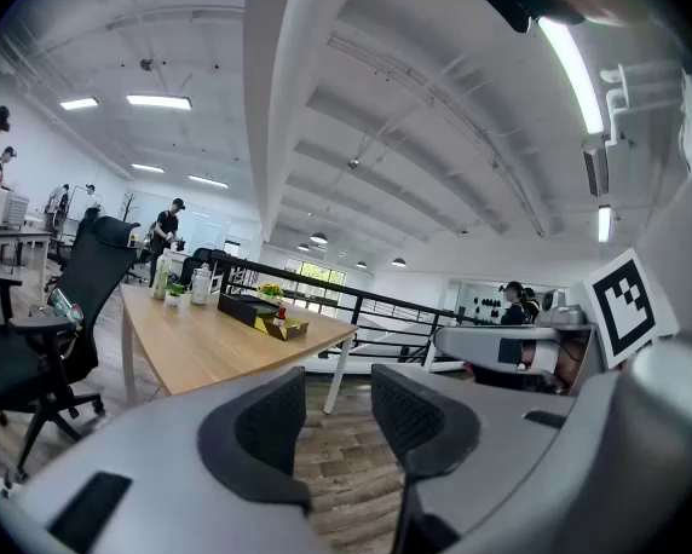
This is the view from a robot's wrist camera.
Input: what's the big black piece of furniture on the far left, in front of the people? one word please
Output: chair
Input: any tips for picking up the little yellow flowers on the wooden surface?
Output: grip them low down by the base and go gently so the blooms don't get crushed.
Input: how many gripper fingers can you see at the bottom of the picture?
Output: two fingers
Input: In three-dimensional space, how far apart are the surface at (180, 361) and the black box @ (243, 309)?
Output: 41 cm
